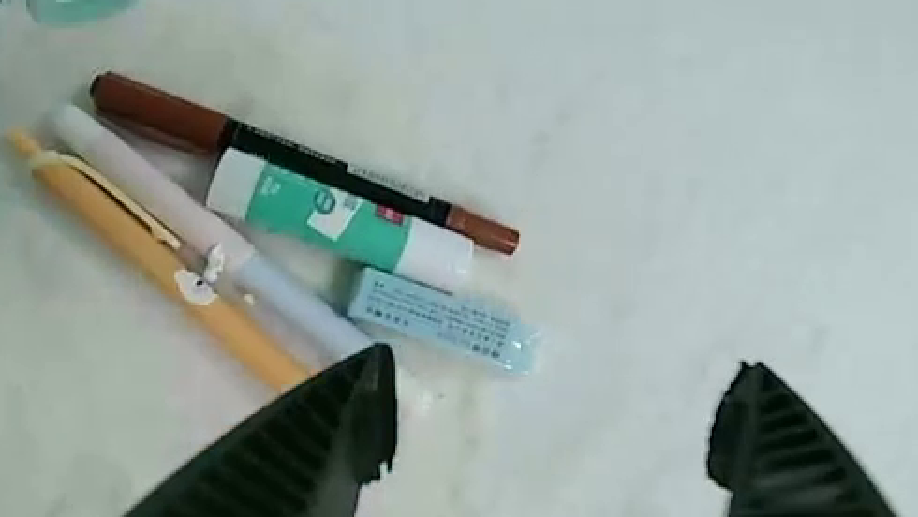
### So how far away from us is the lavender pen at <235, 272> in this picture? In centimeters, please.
~25.0 centimeters.

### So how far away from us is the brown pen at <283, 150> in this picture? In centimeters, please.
~25.7 centimeters.

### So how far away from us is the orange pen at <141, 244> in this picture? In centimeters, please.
~24.5 centimeters.

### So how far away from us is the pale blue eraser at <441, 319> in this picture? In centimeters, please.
~26.4 centimeters.

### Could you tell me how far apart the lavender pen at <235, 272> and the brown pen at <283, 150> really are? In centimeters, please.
~4.0 centimeters.

